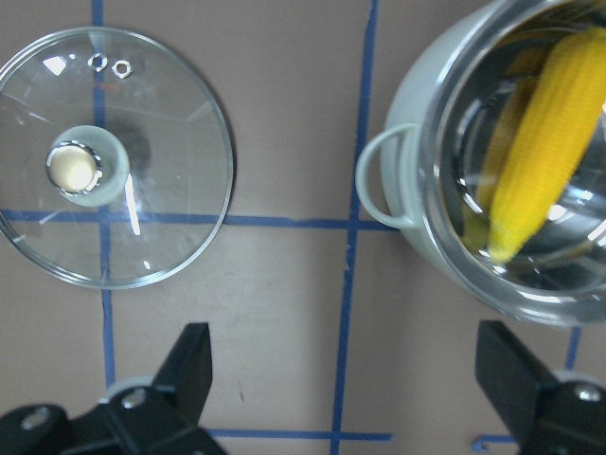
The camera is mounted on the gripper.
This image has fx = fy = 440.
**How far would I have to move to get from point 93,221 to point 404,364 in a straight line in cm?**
34.2 cm

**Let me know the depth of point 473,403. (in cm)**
46.9 cm

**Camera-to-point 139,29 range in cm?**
39.0 cm

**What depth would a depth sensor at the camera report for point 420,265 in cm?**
43.7 cm

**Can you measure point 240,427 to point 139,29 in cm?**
40.5 cm

